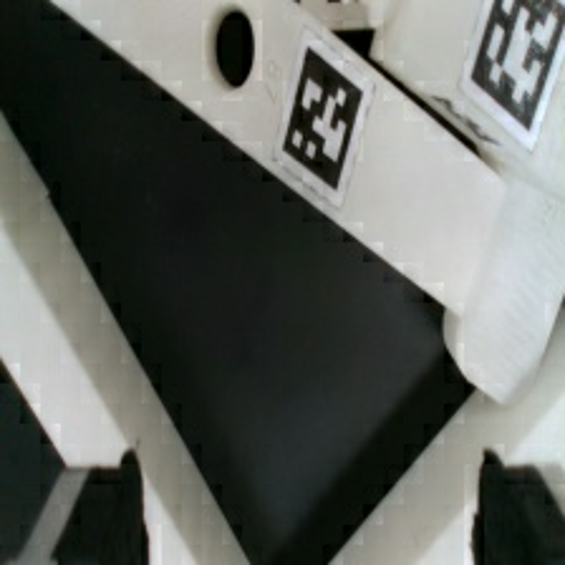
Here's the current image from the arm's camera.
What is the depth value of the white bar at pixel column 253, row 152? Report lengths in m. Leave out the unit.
0.129

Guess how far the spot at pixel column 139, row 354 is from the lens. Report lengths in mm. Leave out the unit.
171

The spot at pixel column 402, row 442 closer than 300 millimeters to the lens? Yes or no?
yes

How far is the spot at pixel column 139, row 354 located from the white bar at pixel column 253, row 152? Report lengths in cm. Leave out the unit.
7.8

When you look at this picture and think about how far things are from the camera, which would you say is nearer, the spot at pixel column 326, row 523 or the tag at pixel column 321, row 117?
tag at pixel column 321, row 117

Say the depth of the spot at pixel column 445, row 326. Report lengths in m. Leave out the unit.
0.165

